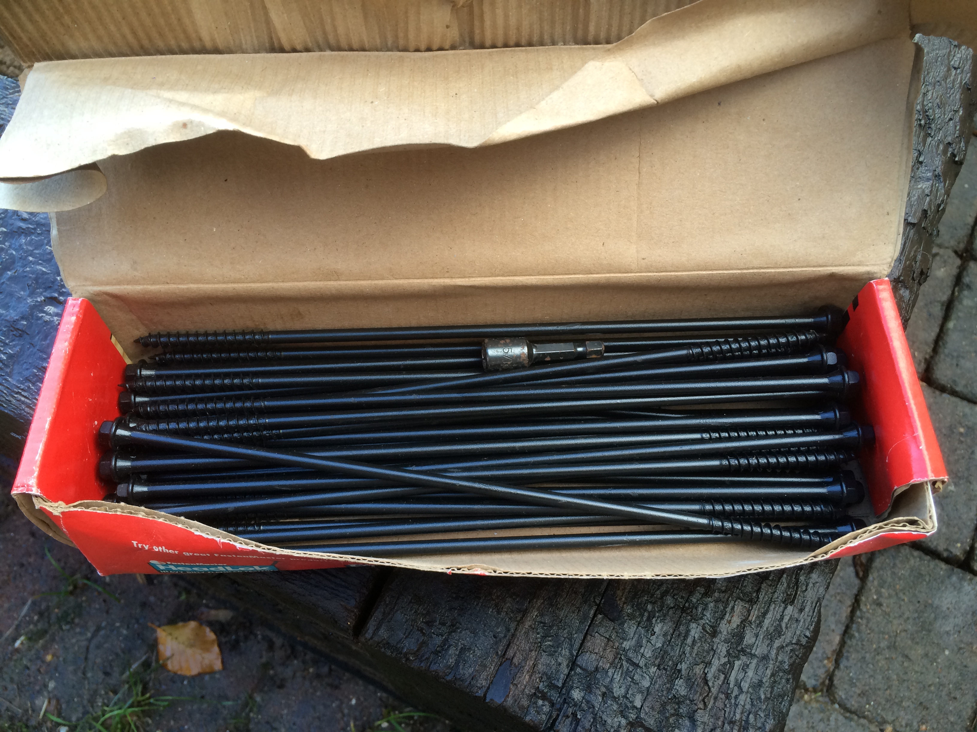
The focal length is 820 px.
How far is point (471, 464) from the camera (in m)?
0.281
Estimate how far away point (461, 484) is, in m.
0.274
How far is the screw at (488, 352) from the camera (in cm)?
30.8
